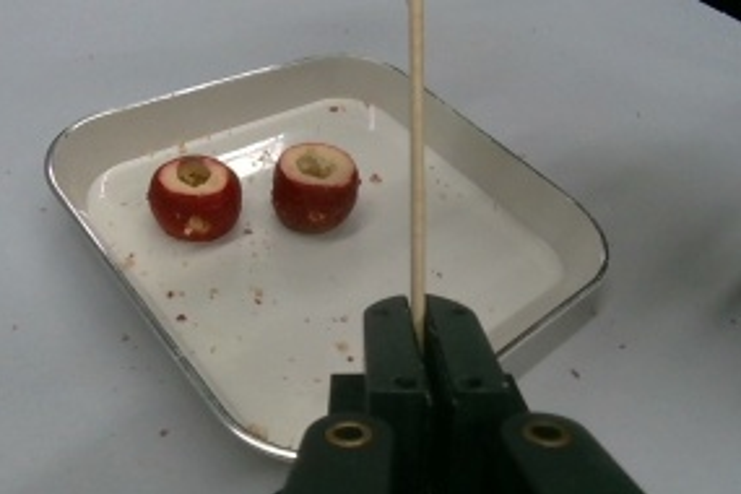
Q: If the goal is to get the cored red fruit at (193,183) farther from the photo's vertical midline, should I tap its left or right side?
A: Right.
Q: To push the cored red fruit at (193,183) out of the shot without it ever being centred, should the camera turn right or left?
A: Right.
